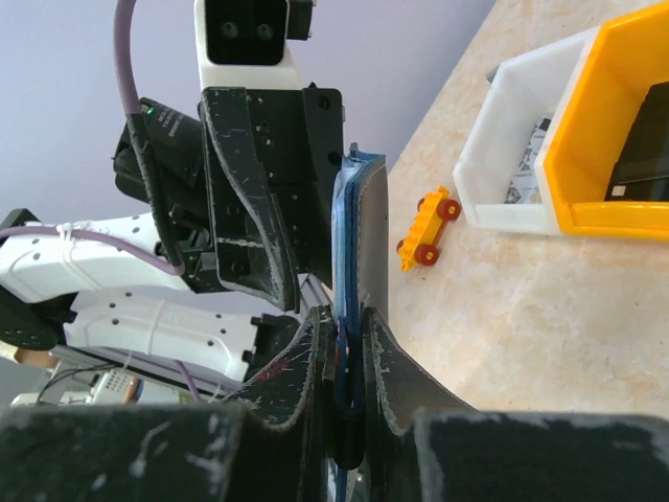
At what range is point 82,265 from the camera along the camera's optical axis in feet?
1.313

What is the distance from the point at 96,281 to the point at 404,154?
52.3 cm

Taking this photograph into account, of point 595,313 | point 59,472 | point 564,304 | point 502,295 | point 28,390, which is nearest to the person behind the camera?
point 59,472

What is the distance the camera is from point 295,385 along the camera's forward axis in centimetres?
8.4

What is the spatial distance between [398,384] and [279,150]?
17.9 centimetres

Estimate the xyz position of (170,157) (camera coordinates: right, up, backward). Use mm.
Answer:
(-105, 60, -297)

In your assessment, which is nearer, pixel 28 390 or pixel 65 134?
pixel 65 134

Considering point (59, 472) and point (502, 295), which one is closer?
point (59, 472)

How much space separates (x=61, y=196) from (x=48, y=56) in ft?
0.653

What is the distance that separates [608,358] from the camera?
32.8cm

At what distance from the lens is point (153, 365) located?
839 millimetres

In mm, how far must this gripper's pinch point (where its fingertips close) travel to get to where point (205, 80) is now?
154

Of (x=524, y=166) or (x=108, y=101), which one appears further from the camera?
(x=108, y=101)

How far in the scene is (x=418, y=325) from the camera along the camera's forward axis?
53.8 cm

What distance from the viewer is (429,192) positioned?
0.650m

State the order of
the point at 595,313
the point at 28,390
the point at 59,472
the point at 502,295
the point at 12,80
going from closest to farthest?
the point at 59,472, the point at 595,313, the point at 502,295, the point at 12,80, the point at 28,390

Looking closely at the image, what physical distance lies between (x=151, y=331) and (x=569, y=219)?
1.412ft

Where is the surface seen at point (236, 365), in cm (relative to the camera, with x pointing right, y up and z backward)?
(-10.8, -12.8, -51.1)

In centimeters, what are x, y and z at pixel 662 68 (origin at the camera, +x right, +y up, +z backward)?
(28.2, 15.7, -36.9)

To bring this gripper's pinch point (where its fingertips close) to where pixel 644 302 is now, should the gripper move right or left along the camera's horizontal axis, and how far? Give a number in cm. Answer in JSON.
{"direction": "right", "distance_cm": 22.8}

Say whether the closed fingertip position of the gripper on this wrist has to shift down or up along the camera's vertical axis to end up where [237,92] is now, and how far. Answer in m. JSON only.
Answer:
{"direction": "up", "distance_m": 0.100}

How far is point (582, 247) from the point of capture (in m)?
0.390

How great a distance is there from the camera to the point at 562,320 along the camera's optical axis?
375 millimetres

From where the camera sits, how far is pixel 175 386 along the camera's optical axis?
34.38 inches

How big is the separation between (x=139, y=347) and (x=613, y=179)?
0.503 m

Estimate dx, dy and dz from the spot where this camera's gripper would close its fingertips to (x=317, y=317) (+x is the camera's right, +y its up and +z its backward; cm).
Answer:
(-1.0, 0.3, 1.9)

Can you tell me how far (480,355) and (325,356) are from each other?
0.376 metres
